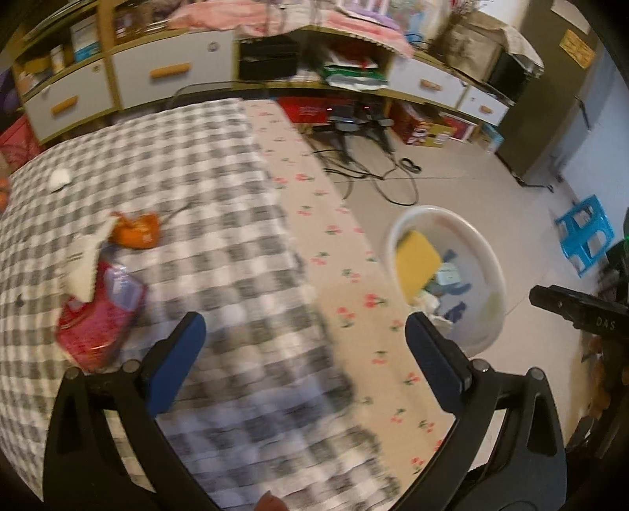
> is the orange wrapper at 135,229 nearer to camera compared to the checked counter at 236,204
yes
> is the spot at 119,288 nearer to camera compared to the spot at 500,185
yes
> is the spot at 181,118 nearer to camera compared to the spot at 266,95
yes
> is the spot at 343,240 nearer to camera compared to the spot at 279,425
no
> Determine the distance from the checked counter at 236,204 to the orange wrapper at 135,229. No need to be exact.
0.10 m
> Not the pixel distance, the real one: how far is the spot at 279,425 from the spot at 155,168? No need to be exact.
0.28 m
